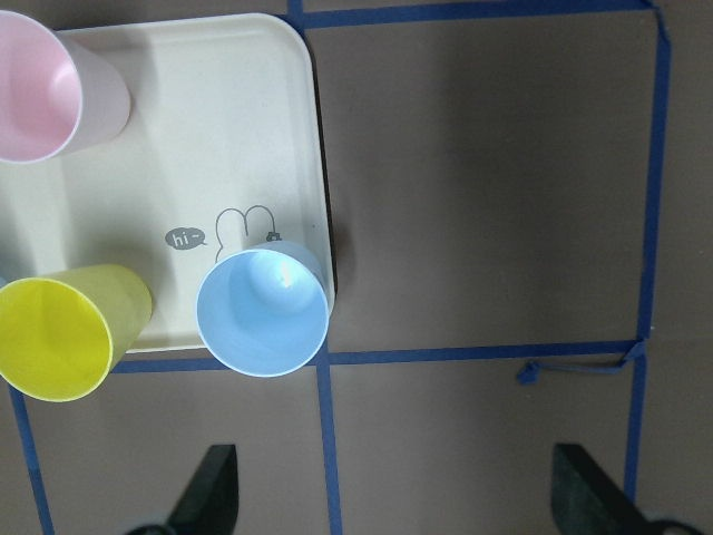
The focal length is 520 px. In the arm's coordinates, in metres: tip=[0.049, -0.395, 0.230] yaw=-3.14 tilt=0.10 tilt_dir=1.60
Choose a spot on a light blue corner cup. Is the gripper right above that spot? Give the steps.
Light blue corner cup: at (261, 303)
Where the gripper would land: (377, 283)
Error right in the picture ≈ -0.083 m
Error up in the picture ≈ -0.010 m
Picture right, in the arm's axes = (cos(yaw), sin(yaw)) = (cos(-3.14), sin(-3.14)) = (-1.000, -0.002)
Picture up, in the arm's axes = (-sin(yaw), cos(yaw)) = (0.002, -1.000)
Move = error right × picture right + error up × picture up = -0.083 × (-1.000, -0.002) + (-0.010) × (0.002, -1.000) = (0.083, 0.010) m
Goal = tip + move = (0.049, -0.395) + (0.083, 0.010) = (0.132, -0.385) m
Distance to move = √(0.083² + 0.010²) = 0.084 m
Lined up (within 0.02 m)? 0.084 ≥ 0.02, so no
